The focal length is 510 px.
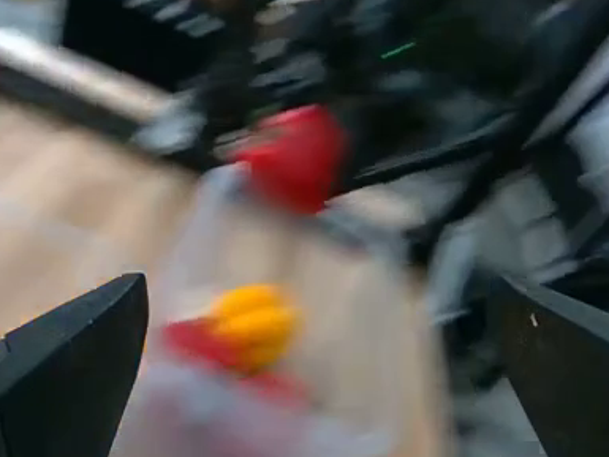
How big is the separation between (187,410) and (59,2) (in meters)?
1.73

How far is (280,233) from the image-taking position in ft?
2.32

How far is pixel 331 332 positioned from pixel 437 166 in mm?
265

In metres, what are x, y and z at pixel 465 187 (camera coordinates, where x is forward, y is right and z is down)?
(0.704, 0.217, -0.056)

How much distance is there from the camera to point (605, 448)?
0.08m

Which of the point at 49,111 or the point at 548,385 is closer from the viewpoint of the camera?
the point at 548,385

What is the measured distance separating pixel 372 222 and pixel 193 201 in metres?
0.28

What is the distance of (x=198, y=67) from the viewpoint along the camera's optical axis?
1650mm

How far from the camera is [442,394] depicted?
60.1 centimetres

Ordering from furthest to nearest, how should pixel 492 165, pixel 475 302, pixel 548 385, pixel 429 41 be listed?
pixel 475 302 → pixel 492 165 → pixel 429 41 → pixel 548 385

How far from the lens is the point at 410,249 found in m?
0.77

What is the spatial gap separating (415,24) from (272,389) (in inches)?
12.27

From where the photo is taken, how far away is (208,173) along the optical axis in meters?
0.73

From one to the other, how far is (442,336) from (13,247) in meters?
0.52

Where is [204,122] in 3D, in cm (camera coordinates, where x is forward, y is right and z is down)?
(68.1, -13.5, -14.3)

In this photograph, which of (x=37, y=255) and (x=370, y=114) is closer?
(x=370, y=114)

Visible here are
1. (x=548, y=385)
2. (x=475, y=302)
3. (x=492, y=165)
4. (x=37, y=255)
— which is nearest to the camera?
(x=548, y=385)

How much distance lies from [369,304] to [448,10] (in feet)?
1.28

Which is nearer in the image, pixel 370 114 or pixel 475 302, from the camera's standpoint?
pixel 370 114

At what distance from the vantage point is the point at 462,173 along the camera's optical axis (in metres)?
0.70

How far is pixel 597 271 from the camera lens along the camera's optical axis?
0.79 metres

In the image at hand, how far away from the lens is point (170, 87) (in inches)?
67.07

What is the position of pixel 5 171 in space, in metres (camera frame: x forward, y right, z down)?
(0.571, -0.347, -0.066)
